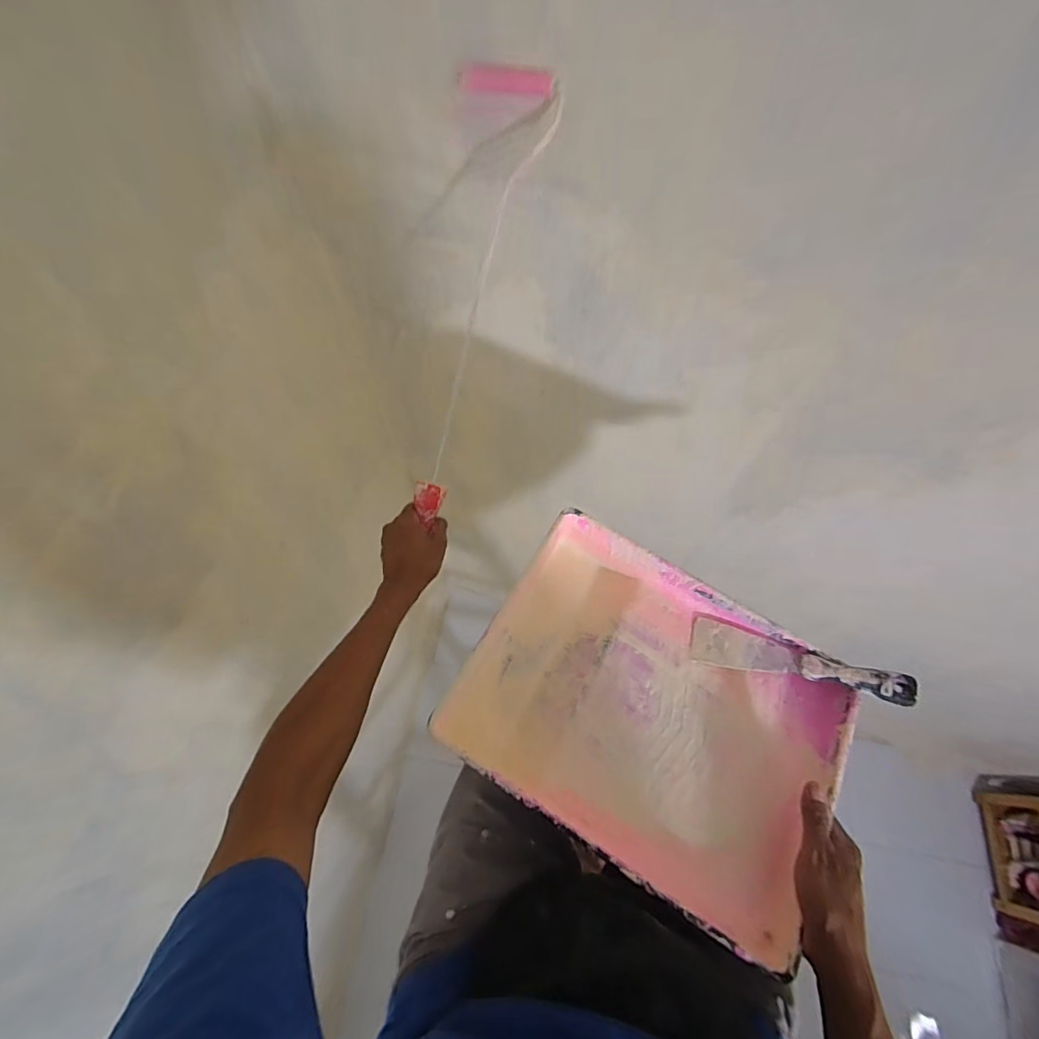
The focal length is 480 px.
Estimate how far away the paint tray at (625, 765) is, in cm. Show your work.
Opposite edges: (431, 718), (800, 953)
Physical span across the line of sight ≈ 45.4 cm
Span in pixels = √((800 − 431)² + (953 − 718)²) = 437 px
Distance = focal length × physical span / span in pixels = 480 × 45.4 / 437 = 49.9 cm
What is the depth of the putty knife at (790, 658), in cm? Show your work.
Opposite edges: (690, 635), (916, 699)
Physical span across the line of sight ≈ 24.4 cm
Span in pixels = √((916 − 690)² + (699 − 635)²) = 235 px
Distance = focal length × physical span / span in pixels = 480 × 24.4 / 235 = 49.8 cm
